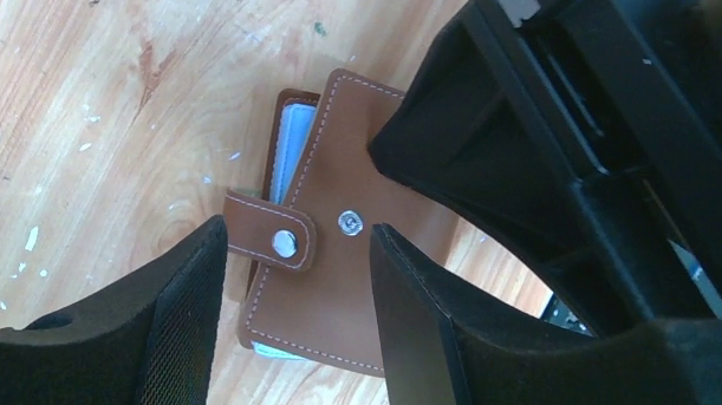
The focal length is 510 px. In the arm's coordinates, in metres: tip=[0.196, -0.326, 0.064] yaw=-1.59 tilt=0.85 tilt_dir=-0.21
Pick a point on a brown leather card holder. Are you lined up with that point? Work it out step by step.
Brown leather card holder: pixel (307, 314)
Going straight down, the gripper lands at: (280, 213)
Error right in the image ≈ 0.011 m
Error up in the image ≈ -0.037 m
Image right, in the arm's axes = (cos(yaw), sin(yaw)) = (cos(-1.59), sin(-1.59)) = (-0.019, -1.000)
Image up, in the arm's axes = (-sin(yaw), cos(yaw)) = (1.000, -0.019)
Move = error right * image right + error up * image up = 0.011 * (-0.019, -1.000) + (-0.037) * (1.000, -0.019) = (-0.037, -0.010) m
New position = tip + move = (0.196, -0.326) + (-0.037, -0.010) = (0.159, -0.336) m
Distance to move = sqrt((-0.037)^2 + (-0.010)^2) = 0.038 m
Lined up (within 0.02 m)? 0.038 >= 0.02, so no
